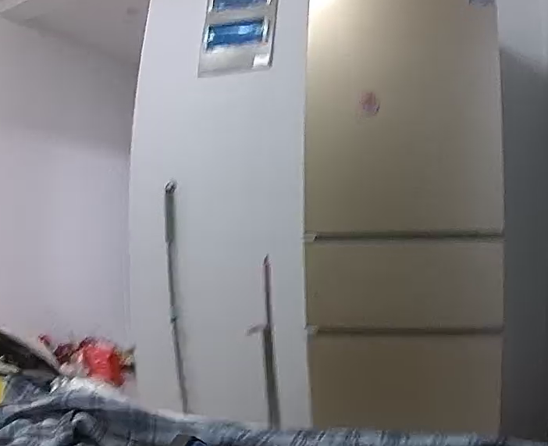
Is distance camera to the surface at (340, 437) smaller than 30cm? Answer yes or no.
No.

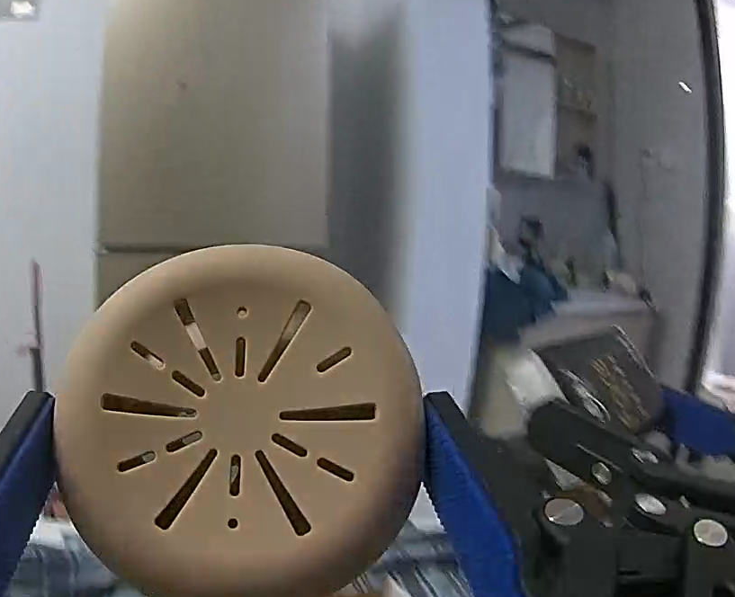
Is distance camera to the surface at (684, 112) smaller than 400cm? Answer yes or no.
Yes.

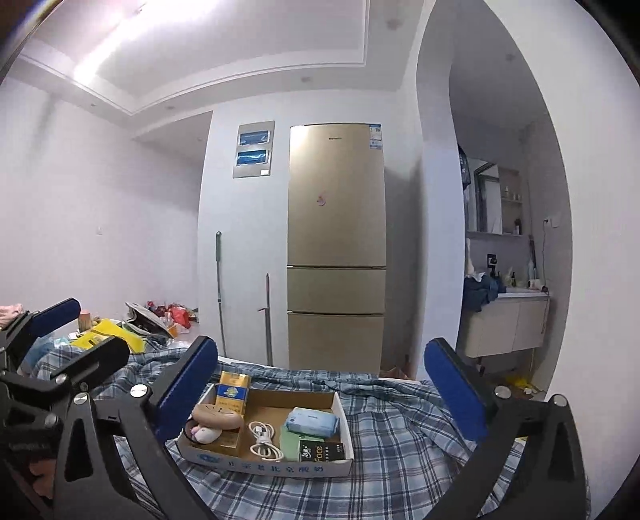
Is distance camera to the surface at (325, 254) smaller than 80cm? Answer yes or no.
No.

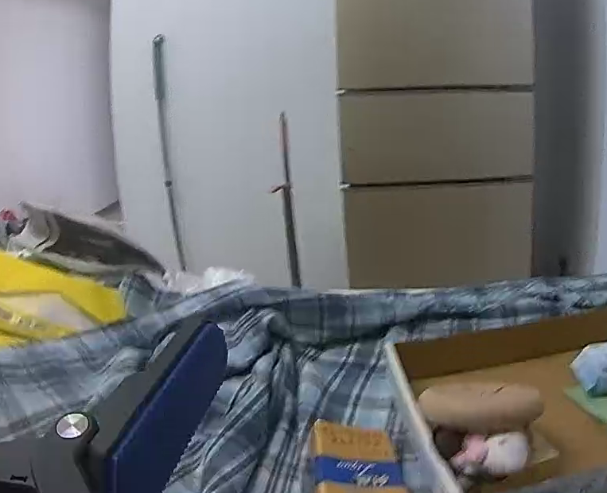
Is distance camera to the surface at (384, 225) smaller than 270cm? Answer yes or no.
Yes.

